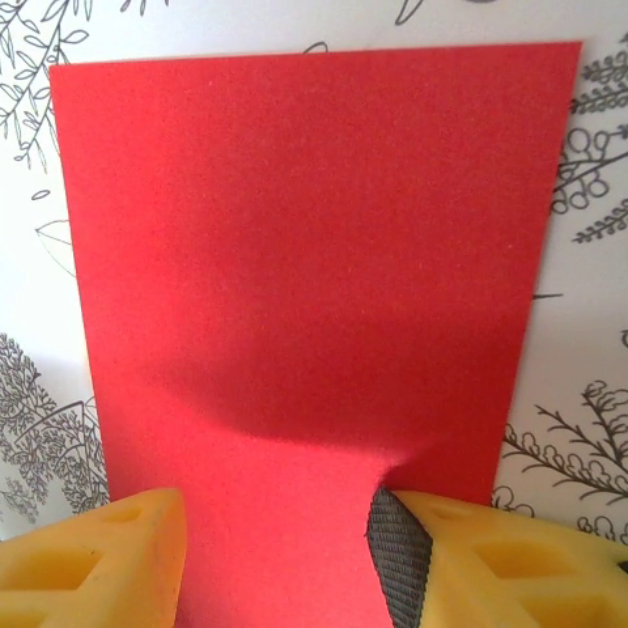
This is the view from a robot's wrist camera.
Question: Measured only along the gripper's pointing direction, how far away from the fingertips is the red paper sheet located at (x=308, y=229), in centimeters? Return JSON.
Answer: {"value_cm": 0.8}

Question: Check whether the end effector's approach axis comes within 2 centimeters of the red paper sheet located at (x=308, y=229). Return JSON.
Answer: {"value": false}

